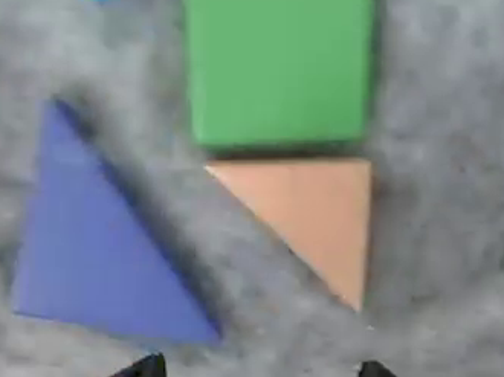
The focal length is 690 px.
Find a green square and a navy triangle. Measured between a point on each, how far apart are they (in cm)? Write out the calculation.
Green square: pixel (278, 51), depth ~ 13.2 cm
Navy triangle: pixel (93, 248), depth ~ 14.5 cm
Difference across the image ~ 5.3 cm
Depth difference = 14.5 - 13.2 = 1.3 cm
Distance = sqrt(difference across the image**2 + depth difference**2) = sqrt(5.3**2 + 1.3**2) = 5.5 cm
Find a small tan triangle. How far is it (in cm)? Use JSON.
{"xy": [312, 217], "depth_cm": 14.5}
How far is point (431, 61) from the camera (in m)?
0.141
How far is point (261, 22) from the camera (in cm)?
13.0
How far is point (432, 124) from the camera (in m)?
0.145
